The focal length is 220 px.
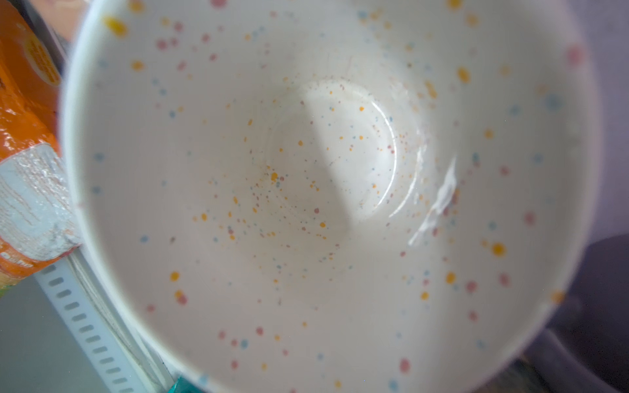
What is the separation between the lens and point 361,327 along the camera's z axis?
6.2 centimetres

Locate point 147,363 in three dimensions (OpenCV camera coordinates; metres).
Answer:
(-0.145, 0.137, 0.189)

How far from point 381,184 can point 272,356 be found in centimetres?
7.6

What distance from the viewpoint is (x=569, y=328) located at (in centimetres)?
11.0

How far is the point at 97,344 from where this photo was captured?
0.624 feet

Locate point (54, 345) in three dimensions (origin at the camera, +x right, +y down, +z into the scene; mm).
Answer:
(-233, 128, 197)

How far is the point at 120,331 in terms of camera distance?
18.4cm

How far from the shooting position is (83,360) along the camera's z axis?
0.647ft

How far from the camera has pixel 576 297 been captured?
4.33 inches

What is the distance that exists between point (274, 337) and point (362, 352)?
0.079 feet

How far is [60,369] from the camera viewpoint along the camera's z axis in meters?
0.20

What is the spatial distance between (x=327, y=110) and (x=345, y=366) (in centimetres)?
8.7

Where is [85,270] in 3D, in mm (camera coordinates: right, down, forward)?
(-182, 58, 174)

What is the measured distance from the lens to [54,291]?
0.18m

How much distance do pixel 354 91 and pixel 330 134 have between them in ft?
0.06

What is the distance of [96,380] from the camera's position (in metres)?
0.20

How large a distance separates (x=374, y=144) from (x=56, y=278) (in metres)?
0.27
